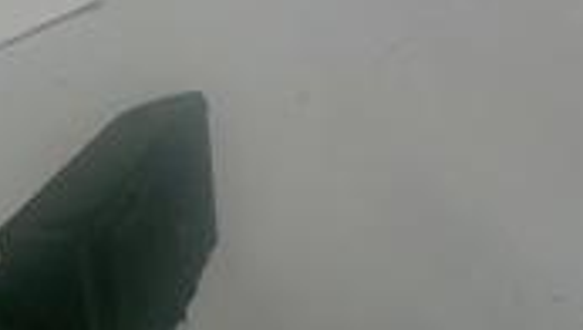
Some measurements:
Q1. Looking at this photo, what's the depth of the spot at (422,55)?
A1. Approx. 233 mm.

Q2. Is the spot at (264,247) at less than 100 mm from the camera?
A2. No.

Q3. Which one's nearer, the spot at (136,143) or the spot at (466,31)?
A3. The spot at (136,143).

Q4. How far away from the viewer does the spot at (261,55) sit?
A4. Approx. 222 mm.

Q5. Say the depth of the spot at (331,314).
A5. Approx. 175 mm.

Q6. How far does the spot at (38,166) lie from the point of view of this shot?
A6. Approx. 189 mm.

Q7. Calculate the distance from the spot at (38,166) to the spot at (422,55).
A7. Approx. 117 mm.

